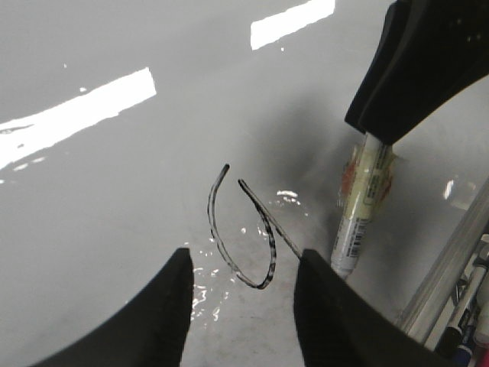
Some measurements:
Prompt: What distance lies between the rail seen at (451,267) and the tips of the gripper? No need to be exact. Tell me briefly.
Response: About 0.24 m straight-line.

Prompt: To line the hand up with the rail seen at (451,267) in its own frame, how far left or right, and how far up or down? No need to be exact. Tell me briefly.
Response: The gripper should go 0.16 m right and 0.10 m down.

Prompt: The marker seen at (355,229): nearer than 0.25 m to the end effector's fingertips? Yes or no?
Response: Yes.

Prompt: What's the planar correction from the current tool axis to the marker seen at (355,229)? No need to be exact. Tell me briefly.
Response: Go 0.06 m right and 0.03 m down.

